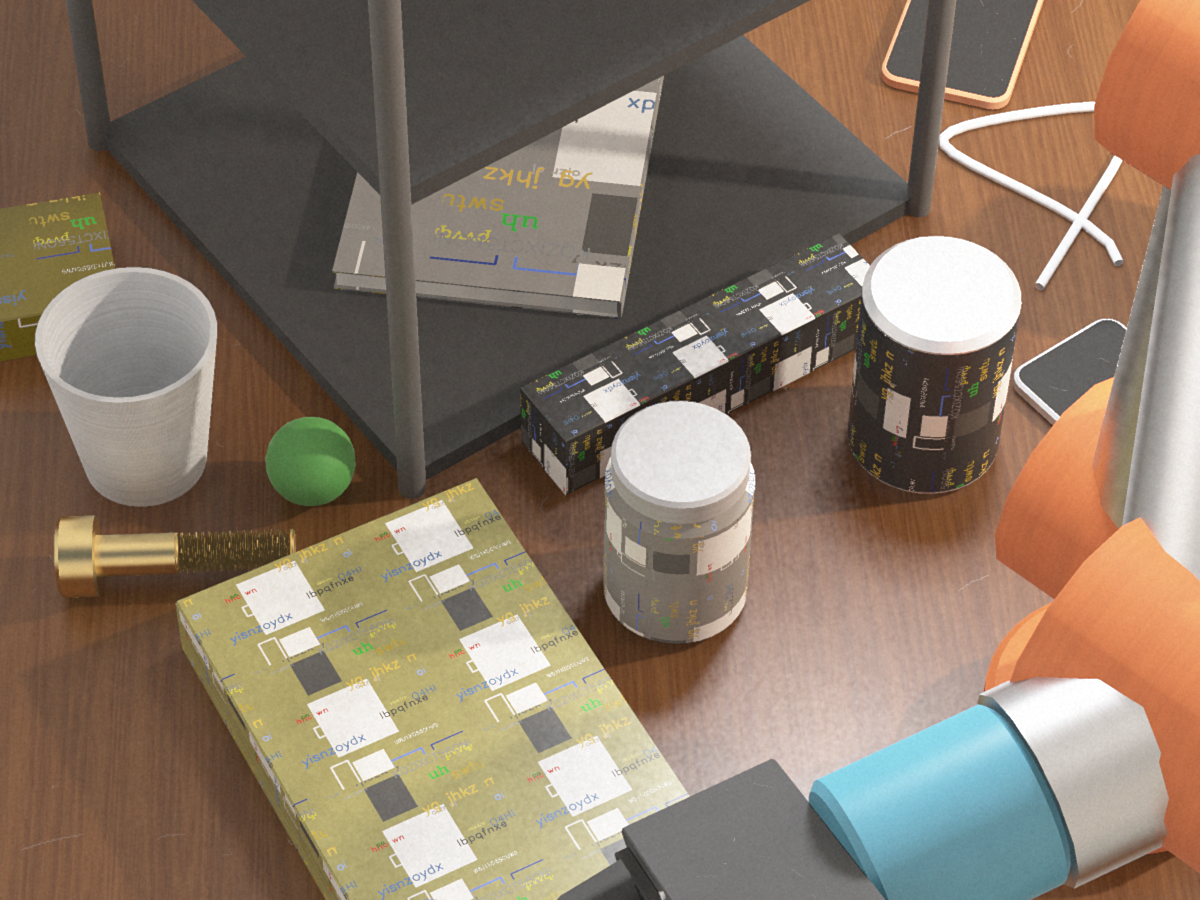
What's the end-to-end length of the can at (932, 363)?
[A] 0.06 meters [B] 0.09 meters [C] 0.05 meters [D] 0.13 meters
[D]

gripper aperture needed for the can at (932, 363)?
[A] 0.07 meters [B] 0.21 meters [C] 0.15 meters [D] 0.10 meters
[A]

The can at (932, 363) — depth?
[A] 2.90 meters [B] 1.50 meters
[B]

